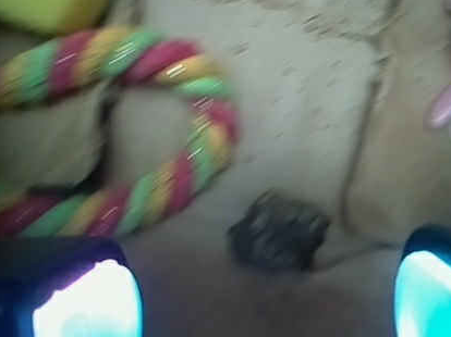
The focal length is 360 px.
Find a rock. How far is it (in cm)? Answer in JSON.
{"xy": [277, 233], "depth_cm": 14.8}
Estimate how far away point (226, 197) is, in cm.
16.1
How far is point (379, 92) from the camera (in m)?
0.150
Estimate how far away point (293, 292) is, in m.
0.155
